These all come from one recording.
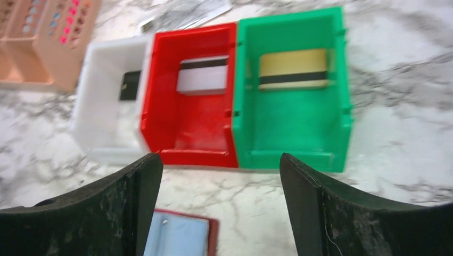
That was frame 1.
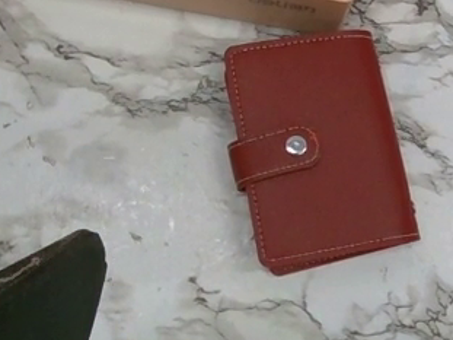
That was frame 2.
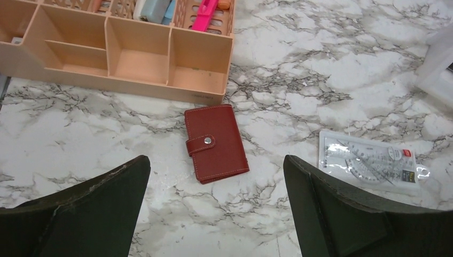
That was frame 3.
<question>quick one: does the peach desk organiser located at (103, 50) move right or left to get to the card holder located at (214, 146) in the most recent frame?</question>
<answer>Right.</answer>
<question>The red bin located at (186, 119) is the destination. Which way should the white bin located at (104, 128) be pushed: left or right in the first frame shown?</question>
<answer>Right.</answer>
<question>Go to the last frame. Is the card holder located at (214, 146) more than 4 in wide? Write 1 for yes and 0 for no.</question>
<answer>0</answer>
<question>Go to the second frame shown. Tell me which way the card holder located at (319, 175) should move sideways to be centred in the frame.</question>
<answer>Left.</answer>
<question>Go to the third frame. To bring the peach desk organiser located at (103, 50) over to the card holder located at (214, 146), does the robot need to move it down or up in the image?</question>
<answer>Down.</answer>
